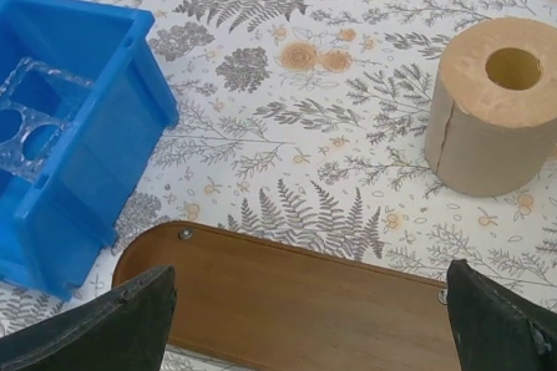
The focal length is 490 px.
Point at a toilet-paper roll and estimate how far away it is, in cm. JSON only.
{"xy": [511, 84], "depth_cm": 37.8}
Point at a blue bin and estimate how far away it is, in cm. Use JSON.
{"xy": [35, 233], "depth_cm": 34.7}
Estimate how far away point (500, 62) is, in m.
0.371
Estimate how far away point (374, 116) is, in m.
0.479
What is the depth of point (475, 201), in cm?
43.0
